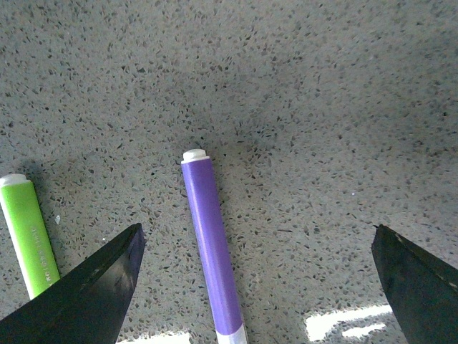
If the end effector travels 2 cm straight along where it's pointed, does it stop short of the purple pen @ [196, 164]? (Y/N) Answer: Y
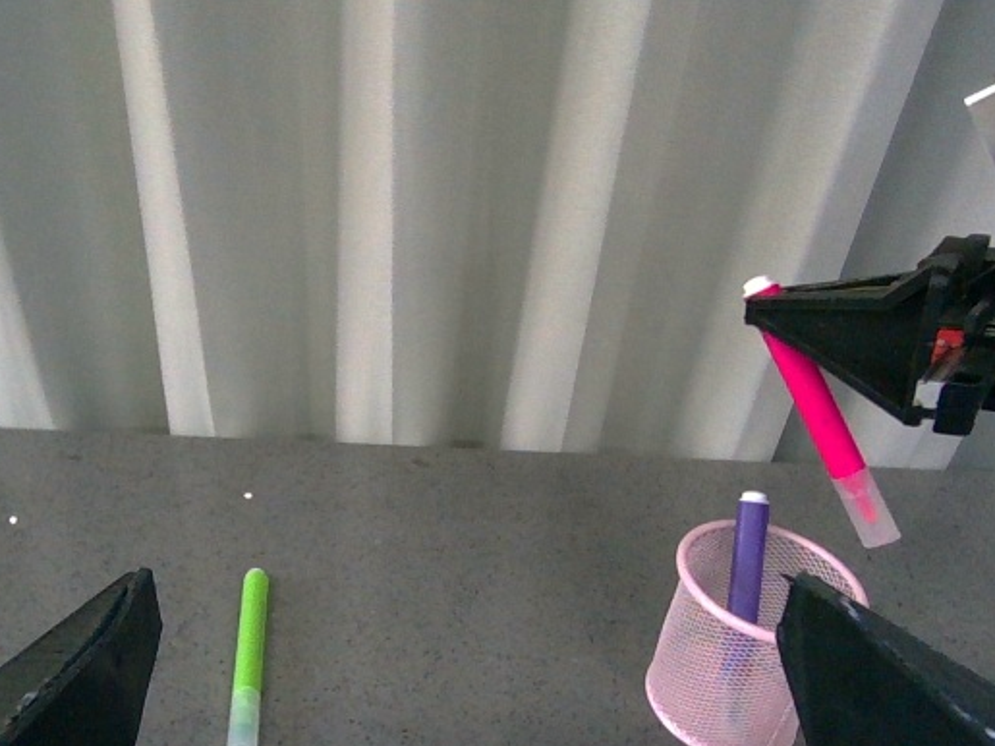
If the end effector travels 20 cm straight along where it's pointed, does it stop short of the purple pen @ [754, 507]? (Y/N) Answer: Y
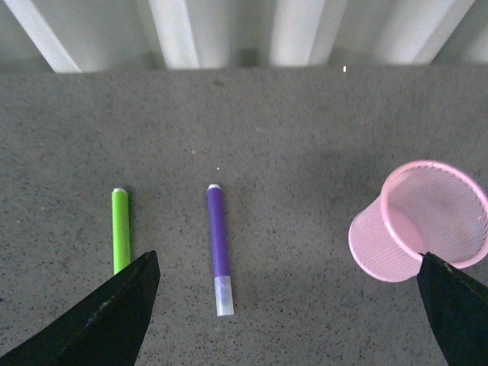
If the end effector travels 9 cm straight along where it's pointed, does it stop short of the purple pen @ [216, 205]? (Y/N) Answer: Y
